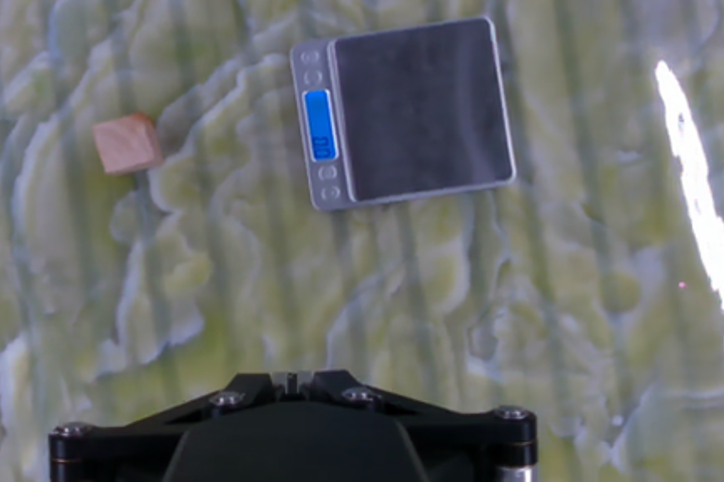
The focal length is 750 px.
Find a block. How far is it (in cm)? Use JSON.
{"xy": [127, 137], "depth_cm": 44.5}
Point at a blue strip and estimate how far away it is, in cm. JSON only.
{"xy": [316, 99], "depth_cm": 46.7}
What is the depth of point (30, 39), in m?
0.477
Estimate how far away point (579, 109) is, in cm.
47.9
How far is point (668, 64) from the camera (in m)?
0.481
